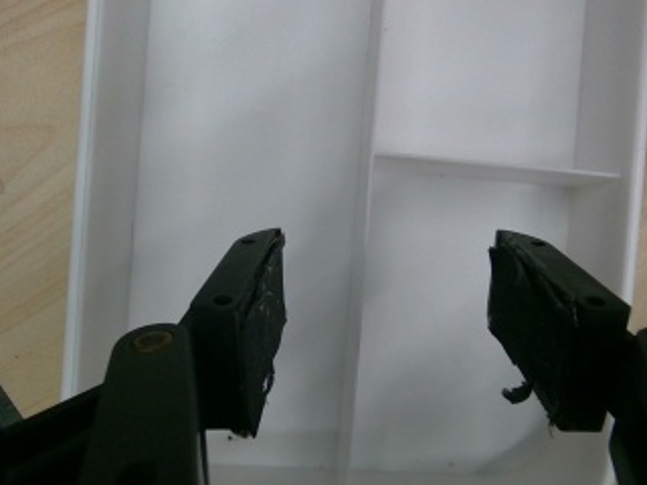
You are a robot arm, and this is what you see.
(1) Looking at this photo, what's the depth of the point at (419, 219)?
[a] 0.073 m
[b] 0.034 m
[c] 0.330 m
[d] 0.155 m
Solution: [d] 0.155 m
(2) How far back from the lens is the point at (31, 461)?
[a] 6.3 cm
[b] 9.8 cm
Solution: [a] 6.3 cm
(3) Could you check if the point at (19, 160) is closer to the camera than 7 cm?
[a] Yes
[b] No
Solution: [b] No
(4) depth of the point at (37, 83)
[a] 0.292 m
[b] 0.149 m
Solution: [b] 0.149 m
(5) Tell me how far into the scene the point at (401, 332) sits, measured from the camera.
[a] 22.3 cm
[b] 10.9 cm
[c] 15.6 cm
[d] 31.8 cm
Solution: [c] 15.6 cm
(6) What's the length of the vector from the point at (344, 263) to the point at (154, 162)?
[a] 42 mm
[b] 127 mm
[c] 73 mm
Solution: [c] 73 mm
